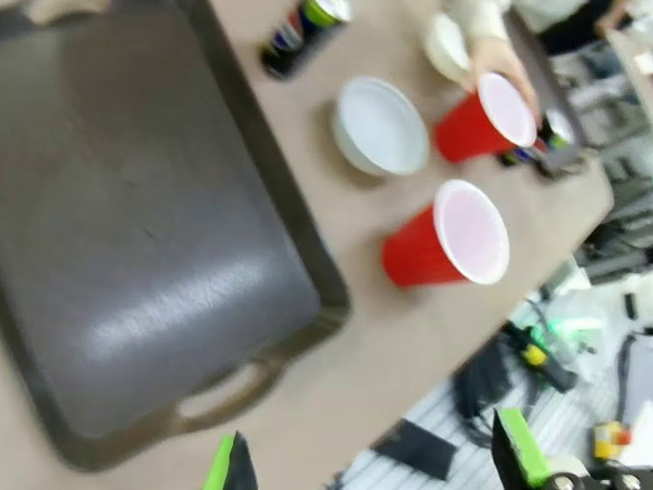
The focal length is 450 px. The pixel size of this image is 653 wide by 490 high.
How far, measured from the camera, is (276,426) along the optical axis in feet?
1.233

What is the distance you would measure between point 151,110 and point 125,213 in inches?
3.94

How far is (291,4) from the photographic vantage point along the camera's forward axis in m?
0.514

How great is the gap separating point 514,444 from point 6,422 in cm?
32.6

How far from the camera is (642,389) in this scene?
1596mm

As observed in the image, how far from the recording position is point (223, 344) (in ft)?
1.202

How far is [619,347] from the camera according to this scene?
2.668ft

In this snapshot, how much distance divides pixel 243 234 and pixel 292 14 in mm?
221

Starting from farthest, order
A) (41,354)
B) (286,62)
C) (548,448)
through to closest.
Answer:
(548,448) > (286,62) > (41,354)

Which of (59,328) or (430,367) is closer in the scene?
(59,328)

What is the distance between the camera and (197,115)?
40.3 cm

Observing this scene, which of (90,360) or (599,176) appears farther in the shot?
(599,176)

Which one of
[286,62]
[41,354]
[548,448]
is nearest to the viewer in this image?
[41,354]

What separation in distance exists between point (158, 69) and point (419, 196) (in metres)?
0.330

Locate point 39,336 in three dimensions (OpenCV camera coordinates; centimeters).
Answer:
(-21.2, 6.6, 28.5)

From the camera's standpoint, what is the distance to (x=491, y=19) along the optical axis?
540 millimetres

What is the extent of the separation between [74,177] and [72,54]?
121mm

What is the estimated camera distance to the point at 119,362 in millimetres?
316

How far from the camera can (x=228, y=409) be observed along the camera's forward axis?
0.323 m

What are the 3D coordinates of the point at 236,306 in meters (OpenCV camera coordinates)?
(-0.077, 0.052, 0.382)

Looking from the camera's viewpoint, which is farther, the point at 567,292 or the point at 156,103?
the point at 567,292

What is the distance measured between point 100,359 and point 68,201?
126 mm

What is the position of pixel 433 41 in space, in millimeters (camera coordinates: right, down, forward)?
(156, -303, 619)
